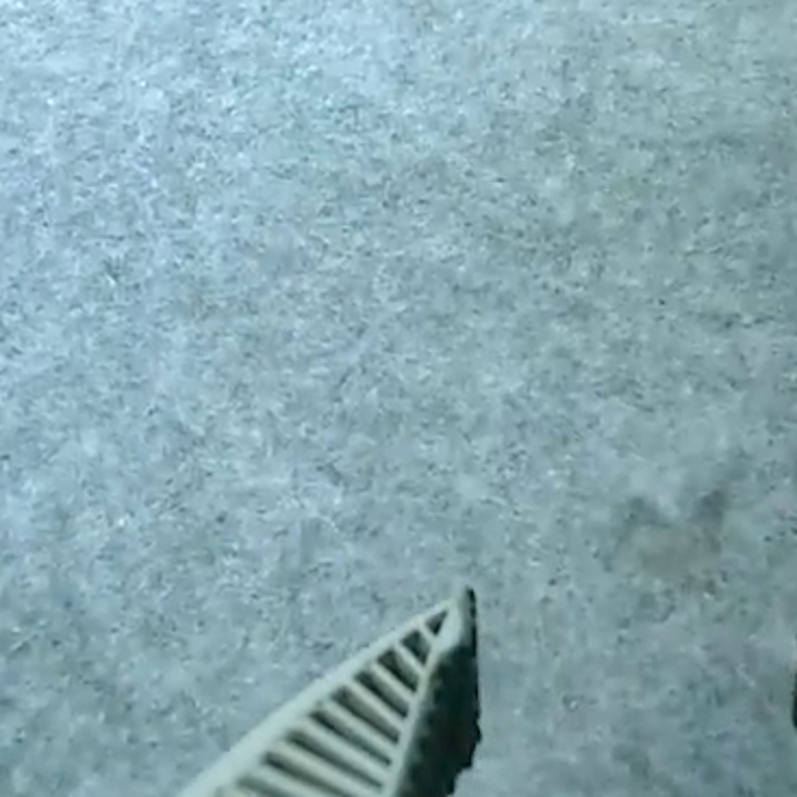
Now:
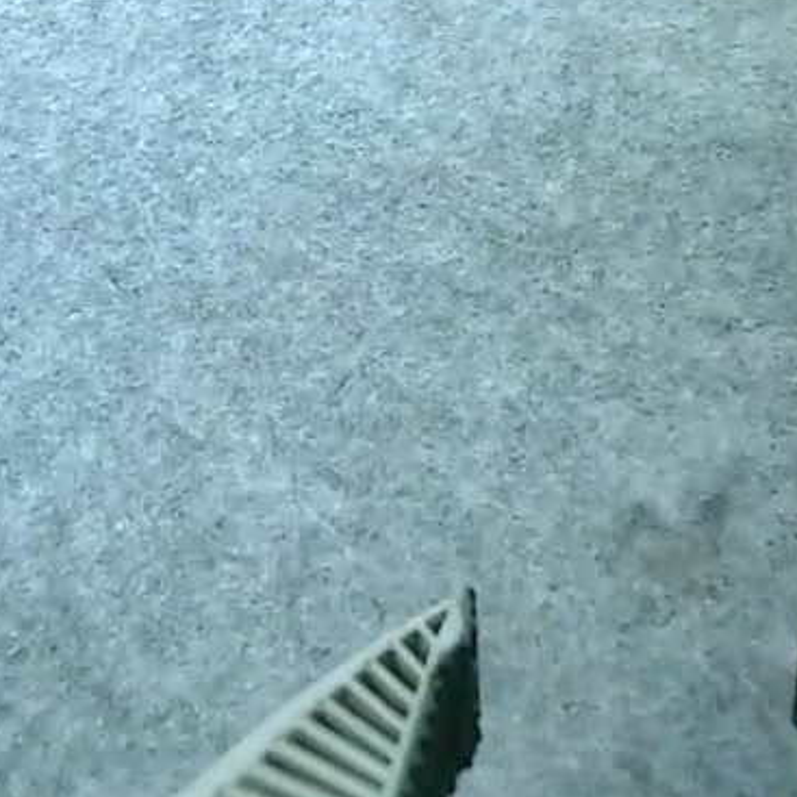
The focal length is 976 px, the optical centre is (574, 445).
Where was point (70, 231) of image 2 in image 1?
[69, 226]
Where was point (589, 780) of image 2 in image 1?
[589, 774]
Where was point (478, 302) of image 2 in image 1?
[479, 299]
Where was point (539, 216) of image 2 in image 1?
[539, 211]
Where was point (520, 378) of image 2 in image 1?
[520, 374]
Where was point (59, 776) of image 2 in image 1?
[62, 770]
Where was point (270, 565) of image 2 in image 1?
[271, 560]
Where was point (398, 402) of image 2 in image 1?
[399, 398]
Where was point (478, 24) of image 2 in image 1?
[478, 20]
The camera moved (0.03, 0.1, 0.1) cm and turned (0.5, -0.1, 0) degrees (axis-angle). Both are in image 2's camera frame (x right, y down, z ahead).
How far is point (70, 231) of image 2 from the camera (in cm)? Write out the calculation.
Same point in image 1: (69, 226)
Lens distortion: small
With the camera's turn undone = (69, 226) rotated by (-0.5, 0.1, 0) degrees = (72, 235)
Disparity in y = 235 - 231 = 4 px, too small to triangulate
Estimated depth ≈ 24.9 cm
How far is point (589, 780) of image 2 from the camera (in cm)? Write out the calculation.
Same point in image 1: (589, 774)
Lens distortion: small
With the camera's turn undone = (589, 774) rotated by (-0.5, 0.1, 0) degrees = (591, 784)
Disparity in y = 784 - 780 = 4 px, too small to triangulate
Estimated depth ≈ 16.8 cm
